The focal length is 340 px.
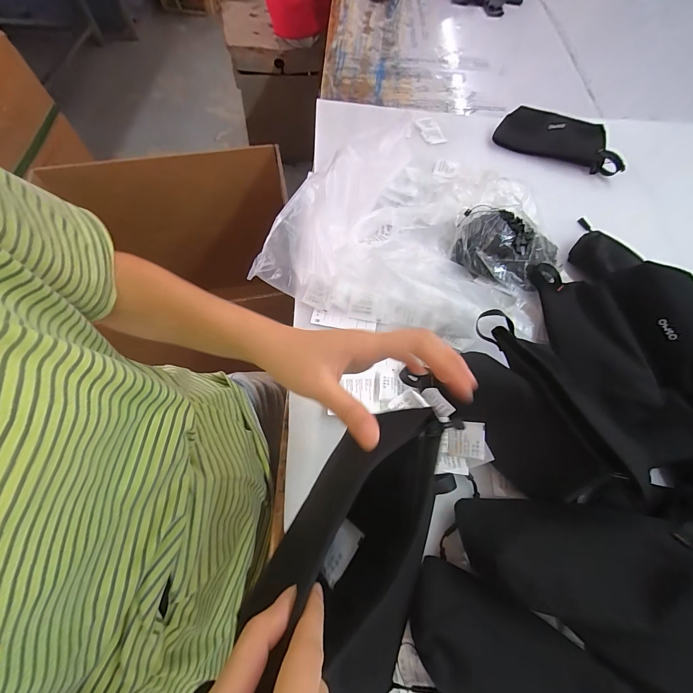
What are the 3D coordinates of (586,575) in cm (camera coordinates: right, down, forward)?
(19.3, 18.5, 27.1)

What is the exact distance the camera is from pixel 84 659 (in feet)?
0.713

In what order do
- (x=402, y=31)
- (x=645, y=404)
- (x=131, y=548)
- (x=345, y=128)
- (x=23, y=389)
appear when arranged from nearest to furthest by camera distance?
(x=23, y=389) < (x=131, y=548) < (x=645, y=404) < (x=345, y=128) < (x=402, y=31)

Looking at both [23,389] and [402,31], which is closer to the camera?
[23,389]

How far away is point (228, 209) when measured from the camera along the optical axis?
107.8 cm

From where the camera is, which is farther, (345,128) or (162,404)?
(345,128)

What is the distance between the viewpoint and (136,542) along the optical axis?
25.6 cm

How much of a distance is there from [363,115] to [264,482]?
761 mm

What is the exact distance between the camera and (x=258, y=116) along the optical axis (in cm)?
160.7

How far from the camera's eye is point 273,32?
1.396m

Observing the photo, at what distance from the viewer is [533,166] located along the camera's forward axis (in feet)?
2.101

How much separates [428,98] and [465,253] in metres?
0.478

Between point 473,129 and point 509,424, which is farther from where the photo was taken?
point 473,129

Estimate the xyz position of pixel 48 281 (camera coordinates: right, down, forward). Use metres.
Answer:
(-0.208, -0.046, 0.234)

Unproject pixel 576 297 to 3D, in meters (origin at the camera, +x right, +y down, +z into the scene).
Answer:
(0.291, -0.062, 0.425)

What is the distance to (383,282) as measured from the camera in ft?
1.350

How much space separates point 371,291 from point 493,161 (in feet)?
1.442

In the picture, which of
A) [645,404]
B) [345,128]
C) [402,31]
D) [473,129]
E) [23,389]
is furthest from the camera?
[402,31]

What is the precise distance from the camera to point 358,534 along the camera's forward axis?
238 millimetres

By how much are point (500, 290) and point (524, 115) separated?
1.326 ft

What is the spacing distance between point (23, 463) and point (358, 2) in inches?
52.20

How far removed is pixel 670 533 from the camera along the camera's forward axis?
300 mm

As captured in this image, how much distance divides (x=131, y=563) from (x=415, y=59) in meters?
1.064
